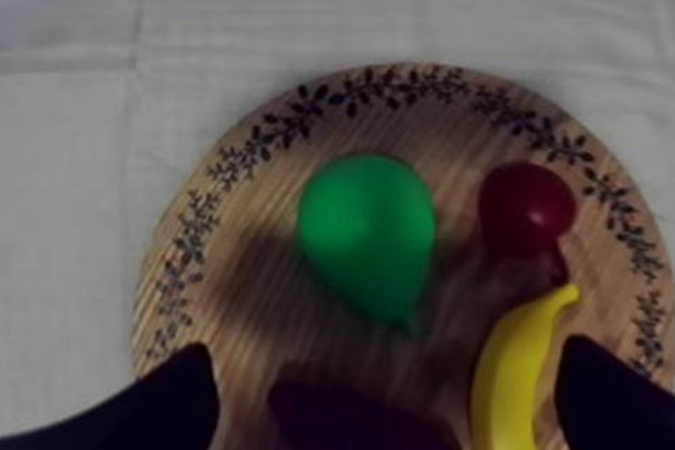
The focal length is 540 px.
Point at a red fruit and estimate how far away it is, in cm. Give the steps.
Location: (525, 198)
Endpoints: (479, 209), (575, 209)
Span in pixels = 575 - 479 = 96 px
Actual span: about 4.8 cm
Distance = focal length * actual span / span in pixels = 540 * 4.8 / 96 = 27.0 cm
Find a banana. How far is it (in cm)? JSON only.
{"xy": [512, 357], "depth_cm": 25.3}
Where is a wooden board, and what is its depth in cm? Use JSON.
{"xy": [233, 296], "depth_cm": 26.1}
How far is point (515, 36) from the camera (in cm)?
29.2
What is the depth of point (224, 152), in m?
0.263
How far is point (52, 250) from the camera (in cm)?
25.2
